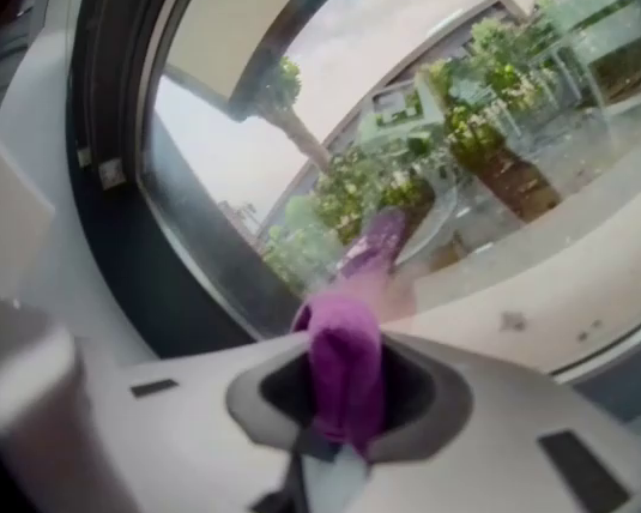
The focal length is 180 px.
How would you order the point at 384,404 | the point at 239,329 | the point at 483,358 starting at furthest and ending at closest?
the point at 239,329
the point at 384,404
the point at 483,358

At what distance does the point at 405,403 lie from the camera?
0.225 ft

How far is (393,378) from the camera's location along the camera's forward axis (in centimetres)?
7.9

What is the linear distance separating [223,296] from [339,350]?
0.265 meters

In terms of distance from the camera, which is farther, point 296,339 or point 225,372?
point 296,339

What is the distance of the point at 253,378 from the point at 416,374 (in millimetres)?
64

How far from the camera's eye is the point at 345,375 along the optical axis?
0.080 meters

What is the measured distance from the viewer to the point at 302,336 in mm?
96

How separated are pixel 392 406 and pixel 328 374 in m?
0.043

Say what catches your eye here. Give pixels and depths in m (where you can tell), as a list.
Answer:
- cloth [344, 366]: 0.080 m
- glass [534, 169]

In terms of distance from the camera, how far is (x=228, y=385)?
0.052m

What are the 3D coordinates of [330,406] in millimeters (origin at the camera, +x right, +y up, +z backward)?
(3, -77, -79)

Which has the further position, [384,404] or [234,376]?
[384,404]

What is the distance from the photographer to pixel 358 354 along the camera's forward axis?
0.259 ft

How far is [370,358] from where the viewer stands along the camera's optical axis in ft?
0.260

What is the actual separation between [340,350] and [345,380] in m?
0.017

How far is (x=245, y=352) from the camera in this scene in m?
0.075

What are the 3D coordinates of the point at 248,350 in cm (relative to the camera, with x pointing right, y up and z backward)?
(-3.4, -4.3, -7.7)
